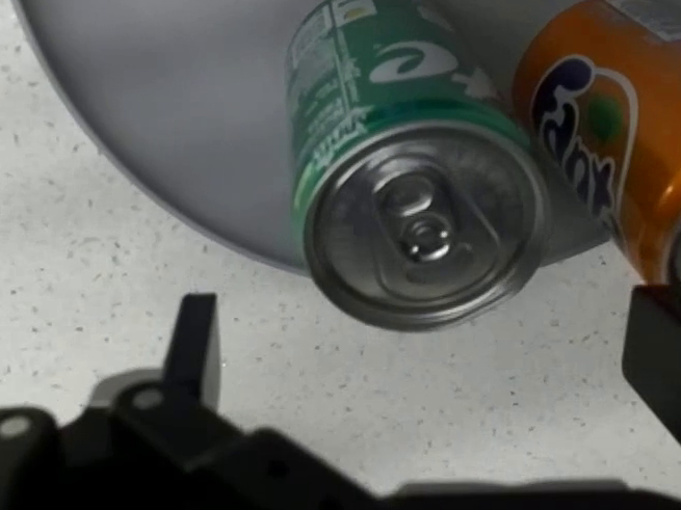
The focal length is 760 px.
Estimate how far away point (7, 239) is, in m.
0.282
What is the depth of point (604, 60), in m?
0.210
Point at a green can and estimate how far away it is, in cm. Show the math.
Position in the image: (419, 187)
Opposite edges: (292, 197), (506, 115)
Span in the image = √((506 - 292)² + (197 - 115)²) = 229 px
Physical span ≈ 4.8 cm
Distance = focal length × physical span / span in the image = 760 × 4.8 / 229 = 15.9 cm
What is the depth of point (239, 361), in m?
0.320
